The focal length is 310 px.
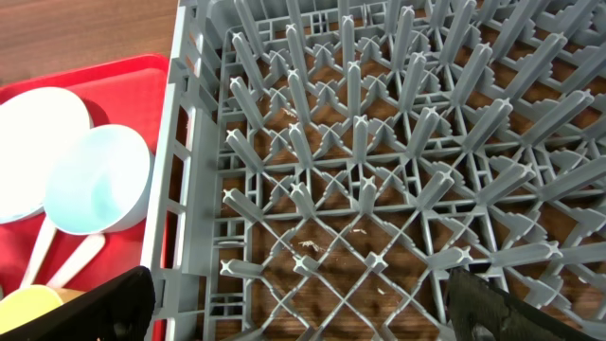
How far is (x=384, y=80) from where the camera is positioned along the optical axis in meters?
0.339

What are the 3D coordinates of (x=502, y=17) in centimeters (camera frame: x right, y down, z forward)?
(23.7, -17.8, 35.7)

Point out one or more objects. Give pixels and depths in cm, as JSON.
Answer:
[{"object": "blue bowl", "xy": [95, 180], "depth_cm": 35.5}, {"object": "rack", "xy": [360, 142], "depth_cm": 26.8}]

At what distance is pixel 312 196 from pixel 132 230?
7.98 inches

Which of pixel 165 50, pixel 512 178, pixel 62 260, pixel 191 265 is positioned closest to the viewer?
pixel 512 178

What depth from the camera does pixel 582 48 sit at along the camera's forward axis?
0.323m

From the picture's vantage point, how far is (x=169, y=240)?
0.311m

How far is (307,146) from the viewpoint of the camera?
0.915 feet

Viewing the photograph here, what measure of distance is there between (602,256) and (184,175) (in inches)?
13.24

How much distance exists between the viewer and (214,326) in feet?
0.911

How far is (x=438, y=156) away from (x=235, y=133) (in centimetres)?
20.1

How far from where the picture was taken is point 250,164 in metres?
0.302

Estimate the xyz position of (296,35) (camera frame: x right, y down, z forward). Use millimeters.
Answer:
(-3, -126, 289)

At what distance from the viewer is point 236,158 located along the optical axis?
338 mm

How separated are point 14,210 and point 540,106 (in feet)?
1.943

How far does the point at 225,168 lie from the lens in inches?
13.51

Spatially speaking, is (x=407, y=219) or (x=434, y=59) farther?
(x=434, y=59)
